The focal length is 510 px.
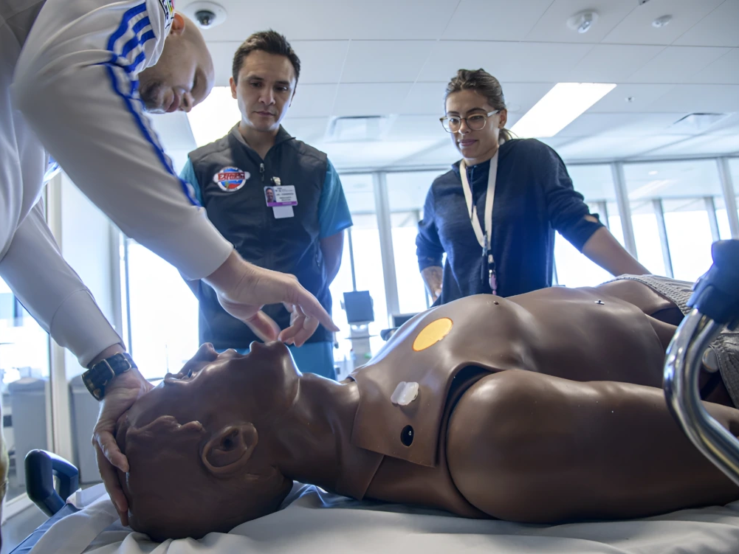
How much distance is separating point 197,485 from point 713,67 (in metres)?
5.18

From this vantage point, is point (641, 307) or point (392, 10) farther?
point (392, 10)

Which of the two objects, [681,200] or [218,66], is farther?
[681,200]

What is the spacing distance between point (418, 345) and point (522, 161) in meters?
1.16

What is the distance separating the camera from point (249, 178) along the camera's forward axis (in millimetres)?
1821

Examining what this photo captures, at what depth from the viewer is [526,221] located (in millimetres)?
1869

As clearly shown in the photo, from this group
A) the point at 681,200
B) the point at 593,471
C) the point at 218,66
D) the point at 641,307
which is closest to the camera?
the point at 593,471

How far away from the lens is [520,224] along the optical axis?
187 centimetres

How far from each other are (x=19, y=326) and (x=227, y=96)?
2.22m

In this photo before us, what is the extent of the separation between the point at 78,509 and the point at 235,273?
28.9 inches

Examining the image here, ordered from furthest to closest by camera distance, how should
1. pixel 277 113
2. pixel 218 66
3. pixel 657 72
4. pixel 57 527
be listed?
pixel 657 72 > pixel 218 66 > pixel 277 113 > pixel 57 527

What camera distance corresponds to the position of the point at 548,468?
0.71m

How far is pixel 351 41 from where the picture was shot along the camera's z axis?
3.49m

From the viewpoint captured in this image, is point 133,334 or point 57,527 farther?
point 133,334

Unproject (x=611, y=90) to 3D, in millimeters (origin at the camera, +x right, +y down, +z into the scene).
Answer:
(2138, -1652, 4570)

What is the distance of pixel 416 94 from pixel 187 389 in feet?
12.7

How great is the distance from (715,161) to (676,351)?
777cm

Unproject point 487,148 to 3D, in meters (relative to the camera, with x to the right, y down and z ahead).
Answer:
(0.45, -0.49, 1.96)

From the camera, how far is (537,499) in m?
0.71

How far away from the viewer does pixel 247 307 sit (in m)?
1.05

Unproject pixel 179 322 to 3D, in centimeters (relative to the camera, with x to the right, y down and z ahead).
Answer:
(-224, 54, 592)

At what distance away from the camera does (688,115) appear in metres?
5.31

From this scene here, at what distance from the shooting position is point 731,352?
1041 millimetres
